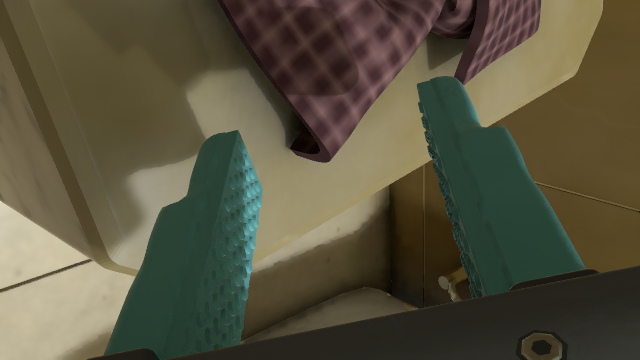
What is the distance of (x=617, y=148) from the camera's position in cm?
65.8

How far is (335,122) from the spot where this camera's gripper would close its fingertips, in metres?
0.02

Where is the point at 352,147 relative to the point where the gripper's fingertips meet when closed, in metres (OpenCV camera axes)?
(0.008, -0.001, 0.065)

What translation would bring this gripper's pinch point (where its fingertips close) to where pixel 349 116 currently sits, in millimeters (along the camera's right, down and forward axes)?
(5, -9, 25)

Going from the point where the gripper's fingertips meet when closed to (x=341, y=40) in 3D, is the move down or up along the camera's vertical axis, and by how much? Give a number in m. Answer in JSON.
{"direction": "up", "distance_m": 0.030}

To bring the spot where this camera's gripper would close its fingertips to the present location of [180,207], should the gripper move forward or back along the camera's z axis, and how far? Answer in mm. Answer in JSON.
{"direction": "back", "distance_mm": 28}

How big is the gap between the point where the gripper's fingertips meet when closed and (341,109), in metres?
0.03

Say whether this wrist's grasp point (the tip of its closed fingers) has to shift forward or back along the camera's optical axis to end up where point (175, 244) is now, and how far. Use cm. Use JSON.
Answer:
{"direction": "back", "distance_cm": 3.9}

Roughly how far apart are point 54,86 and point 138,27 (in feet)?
0.09

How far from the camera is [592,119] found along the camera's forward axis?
2.205 ft

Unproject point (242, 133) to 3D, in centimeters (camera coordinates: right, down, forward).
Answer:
(-2.5, -1.5, 18.6)

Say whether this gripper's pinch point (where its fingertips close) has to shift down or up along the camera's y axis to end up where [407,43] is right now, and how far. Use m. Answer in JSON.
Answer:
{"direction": "up", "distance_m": 0.032}

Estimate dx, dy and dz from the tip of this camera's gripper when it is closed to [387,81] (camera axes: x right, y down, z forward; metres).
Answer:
(0.017, -0.020, 0.032)

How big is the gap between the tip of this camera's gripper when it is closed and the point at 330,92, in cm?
2.6

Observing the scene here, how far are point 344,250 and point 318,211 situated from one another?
29.42 inches

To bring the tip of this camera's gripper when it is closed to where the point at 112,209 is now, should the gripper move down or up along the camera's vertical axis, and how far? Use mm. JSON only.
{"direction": "down", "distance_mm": 19}

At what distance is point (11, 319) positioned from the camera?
0.65 meters

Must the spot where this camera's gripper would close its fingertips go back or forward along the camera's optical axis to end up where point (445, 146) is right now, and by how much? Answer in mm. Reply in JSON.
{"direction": "back", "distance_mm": 36}

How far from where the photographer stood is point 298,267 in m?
0.90
